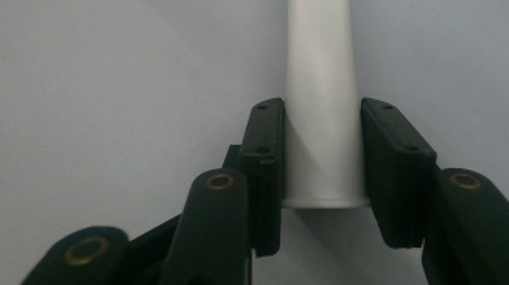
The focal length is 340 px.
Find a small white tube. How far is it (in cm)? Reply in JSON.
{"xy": [324, 170], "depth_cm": 7.3}
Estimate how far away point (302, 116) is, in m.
0.077
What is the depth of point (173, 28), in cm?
12.4
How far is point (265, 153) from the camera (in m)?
0.067
